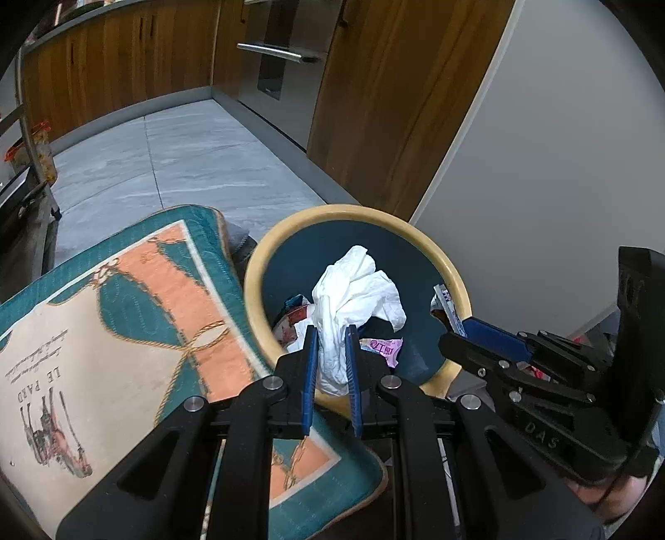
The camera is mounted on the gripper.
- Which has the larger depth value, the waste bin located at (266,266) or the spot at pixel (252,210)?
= spot at pixel (252,210)
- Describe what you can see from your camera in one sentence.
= A black two-jawed gripper with blue tips is held over a round bin containing crumpled white tissue and wrappers, beside a patterned teal and orange cushion, with a tiled floor and wooden cabinets behind.
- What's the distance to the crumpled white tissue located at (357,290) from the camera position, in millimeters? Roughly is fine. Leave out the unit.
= 136
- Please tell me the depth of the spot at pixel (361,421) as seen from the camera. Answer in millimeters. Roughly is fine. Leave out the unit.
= 64
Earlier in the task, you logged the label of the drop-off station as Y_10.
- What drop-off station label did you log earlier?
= The drop-off station label I logged was Y_10.
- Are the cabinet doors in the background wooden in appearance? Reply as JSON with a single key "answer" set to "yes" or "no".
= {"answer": "yes"}
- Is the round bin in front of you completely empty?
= No, there is rubbish in it.
